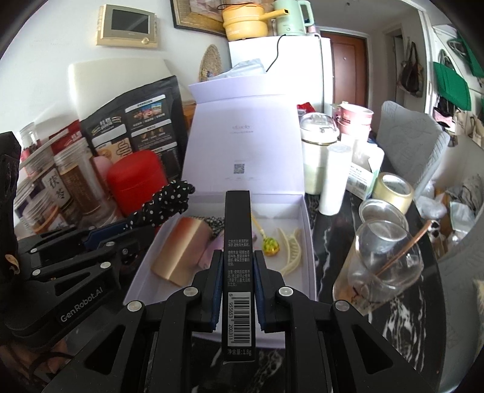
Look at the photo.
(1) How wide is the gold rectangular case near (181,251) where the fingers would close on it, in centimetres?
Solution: I'd say 5.8 cm.
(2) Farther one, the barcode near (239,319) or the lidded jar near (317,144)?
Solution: The lidded jar is the farther one.
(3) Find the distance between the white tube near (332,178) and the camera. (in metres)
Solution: Close to 0.281 m.
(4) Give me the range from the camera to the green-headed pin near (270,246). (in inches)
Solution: Approximately 10.4 in.
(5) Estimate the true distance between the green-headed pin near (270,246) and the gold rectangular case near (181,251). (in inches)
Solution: Just about 4.9 in.
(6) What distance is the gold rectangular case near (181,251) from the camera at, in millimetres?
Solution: I'd say 241 mm.
